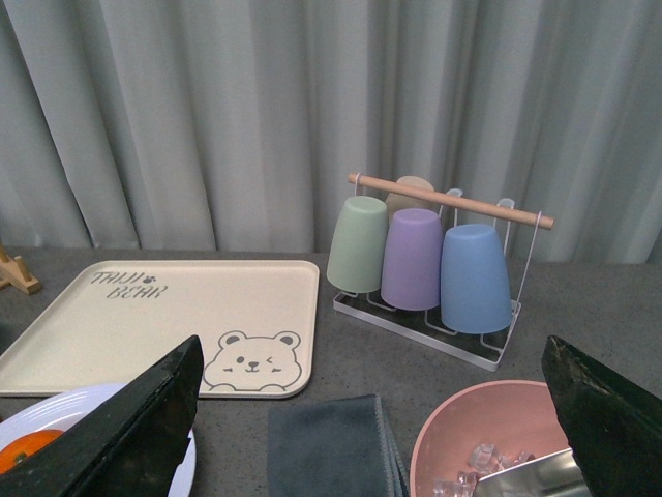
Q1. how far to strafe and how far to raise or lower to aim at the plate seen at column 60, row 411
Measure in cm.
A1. 28.5 to the left, 27.8 down

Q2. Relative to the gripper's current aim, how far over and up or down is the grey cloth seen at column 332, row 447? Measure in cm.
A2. 0.8 to the left, 27.8 down

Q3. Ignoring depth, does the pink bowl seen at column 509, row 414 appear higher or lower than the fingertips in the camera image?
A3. Lower

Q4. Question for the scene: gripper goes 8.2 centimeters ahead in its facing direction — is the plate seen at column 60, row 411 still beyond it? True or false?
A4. True

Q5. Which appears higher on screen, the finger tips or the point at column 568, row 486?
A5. The finger tips

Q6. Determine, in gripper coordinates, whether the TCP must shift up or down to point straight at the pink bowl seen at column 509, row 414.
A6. down

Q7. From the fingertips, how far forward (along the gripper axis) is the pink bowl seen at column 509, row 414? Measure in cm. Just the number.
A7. 15.5

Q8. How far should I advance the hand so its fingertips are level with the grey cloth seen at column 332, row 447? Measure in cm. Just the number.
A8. 16.4

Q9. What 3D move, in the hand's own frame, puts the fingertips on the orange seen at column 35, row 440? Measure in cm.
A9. 26.4 to the left, 24.6 down, 14.7 forward

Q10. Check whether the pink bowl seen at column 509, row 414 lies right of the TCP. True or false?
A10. True

